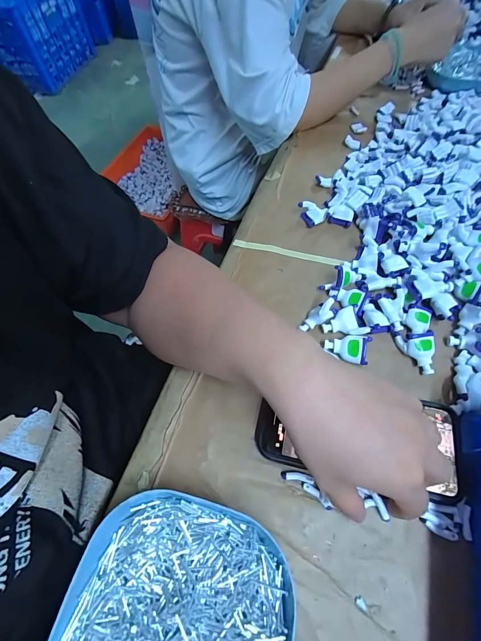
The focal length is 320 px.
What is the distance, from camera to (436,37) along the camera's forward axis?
432 mm

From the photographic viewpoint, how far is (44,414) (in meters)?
0.213

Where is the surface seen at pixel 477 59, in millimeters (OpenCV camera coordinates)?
(426, -470, 574)

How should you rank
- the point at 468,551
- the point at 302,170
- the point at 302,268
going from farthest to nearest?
the point at 302,170
the point at 302,268
the point at 468,551

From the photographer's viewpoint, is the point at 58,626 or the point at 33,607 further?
the point at 33,607

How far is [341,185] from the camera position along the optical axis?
1.392ft

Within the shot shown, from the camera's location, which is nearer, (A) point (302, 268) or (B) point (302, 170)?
(A) point (302, 268)

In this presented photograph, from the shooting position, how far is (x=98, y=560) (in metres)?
0.227

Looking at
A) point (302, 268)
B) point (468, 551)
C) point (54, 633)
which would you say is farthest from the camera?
point (302, 268)

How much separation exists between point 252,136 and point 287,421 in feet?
1.743

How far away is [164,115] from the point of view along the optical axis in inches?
27.57

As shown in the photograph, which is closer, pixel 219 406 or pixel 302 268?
pixel 219 406

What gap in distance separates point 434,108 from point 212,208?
0.462m

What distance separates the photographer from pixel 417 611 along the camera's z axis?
220 mm

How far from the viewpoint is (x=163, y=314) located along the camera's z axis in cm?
27.0

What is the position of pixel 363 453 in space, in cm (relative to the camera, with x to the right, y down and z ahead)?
(7.3, 7.9, 18.9)

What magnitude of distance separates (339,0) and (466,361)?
0.816 m

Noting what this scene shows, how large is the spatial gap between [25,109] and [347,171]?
400mm

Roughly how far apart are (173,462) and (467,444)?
0.795 feet

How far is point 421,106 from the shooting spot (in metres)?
0.524

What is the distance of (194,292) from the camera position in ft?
0.917

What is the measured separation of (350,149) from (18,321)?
19.80 inches

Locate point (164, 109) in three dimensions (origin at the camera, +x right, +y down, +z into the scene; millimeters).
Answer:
(-165, -457, 691)
